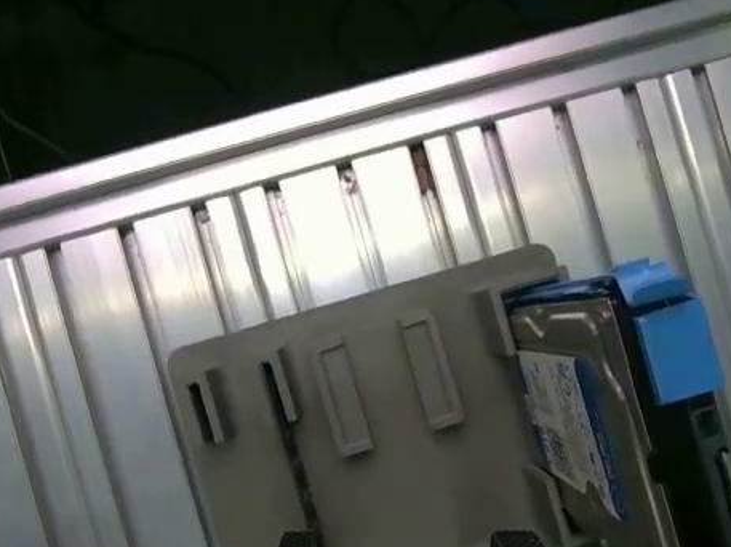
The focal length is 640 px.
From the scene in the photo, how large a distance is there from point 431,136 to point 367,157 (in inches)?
1.43

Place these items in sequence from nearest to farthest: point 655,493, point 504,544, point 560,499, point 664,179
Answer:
point 504,544 < point 655,493 < point 560,499 < point 664,179

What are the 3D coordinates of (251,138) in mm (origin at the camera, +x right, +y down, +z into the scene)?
(-60, -71, 340)

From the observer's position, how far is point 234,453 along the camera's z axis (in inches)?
12.59

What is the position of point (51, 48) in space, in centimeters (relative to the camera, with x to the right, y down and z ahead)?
(-57.3, -41.0, 117.8)

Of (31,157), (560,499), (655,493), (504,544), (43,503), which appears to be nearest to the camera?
(504,544)

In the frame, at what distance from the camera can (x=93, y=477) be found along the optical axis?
32.4 cm

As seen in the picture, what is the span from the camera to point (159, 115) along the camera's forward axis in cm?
116.7

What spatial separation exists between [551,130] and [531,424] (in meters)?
0.16

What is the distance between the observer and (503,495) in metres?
0.32

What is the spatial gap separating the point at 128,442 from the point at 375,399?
13.1 cm

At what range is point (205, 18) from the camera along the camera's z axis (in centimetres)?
118.1

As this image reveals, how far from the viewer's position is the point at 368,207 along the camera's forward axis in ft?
1.11

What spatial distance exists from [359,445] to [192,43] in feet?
3.44

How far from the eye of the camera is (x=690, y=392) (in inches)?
6.93

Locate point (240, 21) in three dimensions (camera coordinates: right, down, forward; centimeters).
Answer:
(-22.7, -45.7, 118.0)

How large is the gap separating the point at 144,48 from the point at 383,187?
1.00 m

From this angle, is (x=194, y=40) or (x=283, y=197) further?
(x=194, y=40)

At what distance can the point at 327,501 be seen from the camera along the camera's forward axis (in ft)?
1.04

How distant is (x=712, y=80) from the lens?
1.145 feet

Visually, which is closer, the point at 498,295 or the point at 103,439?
the point at 498,295

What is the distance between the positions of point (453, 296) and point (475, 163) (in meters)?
0.07

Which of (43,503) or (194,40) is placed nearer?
(43,503)
